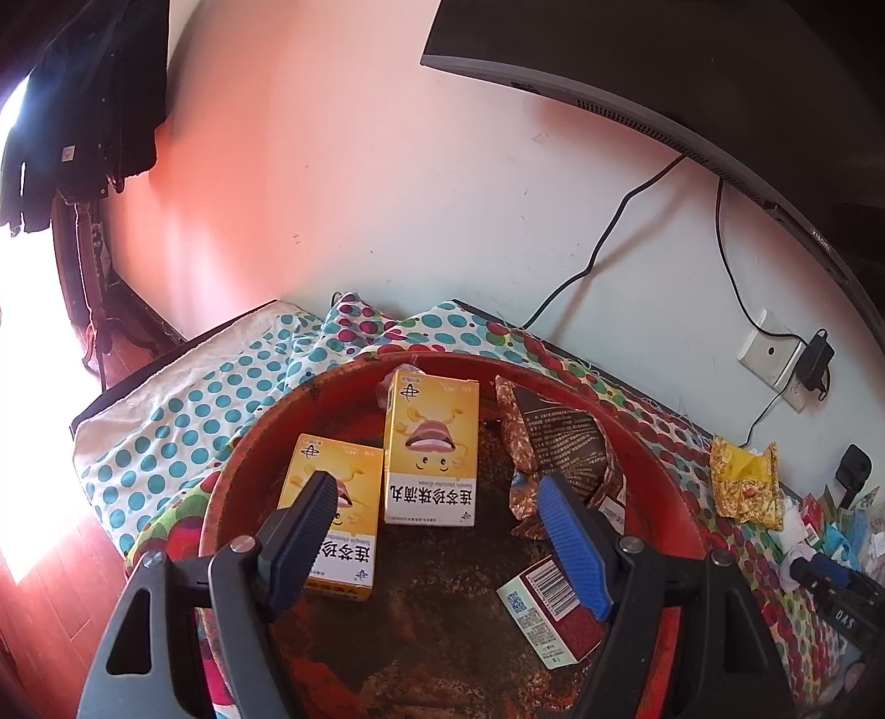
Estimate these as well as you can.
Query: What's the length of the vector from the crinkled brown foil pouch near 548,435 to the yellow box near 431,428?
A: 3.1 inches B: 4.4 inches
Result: A: 3.1 inches
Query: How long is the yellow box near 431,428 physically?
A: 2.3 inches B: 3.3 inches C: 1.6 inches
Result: B: 3.3 inches
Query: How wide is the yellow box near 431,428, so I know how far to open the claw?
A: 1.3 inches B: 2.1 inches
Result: B: 2.1 inches
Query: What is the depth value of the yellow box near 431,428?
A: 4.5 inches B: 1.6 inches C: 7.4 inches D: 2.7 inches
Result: C: 7.4 inches
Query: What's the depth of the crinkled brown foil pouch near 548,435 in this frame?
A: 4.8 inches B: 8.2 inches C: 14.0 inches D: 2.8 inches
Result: B: 8.2 inches
